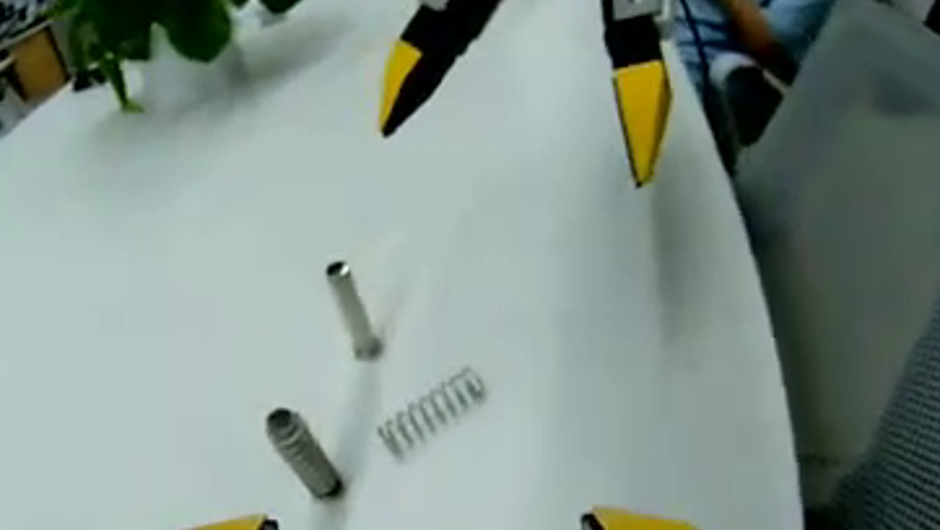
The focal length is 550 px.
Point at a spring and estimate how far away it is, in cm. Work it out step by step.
Position in the image: (460, 391)
Edge pixels: (384, 444), (482, 377)
Span in pixels = √((482 - 384)² + (444 - 377)²) = 119 px
True span ≈ 5.7 cm
Depth = focal length × true span / span in pixels = 550 × 5.7 / 119 = 26.3 cm
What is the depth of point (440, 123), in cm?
46.7
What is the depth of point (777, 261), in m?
0.290
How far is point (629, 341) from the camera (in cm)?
26.3
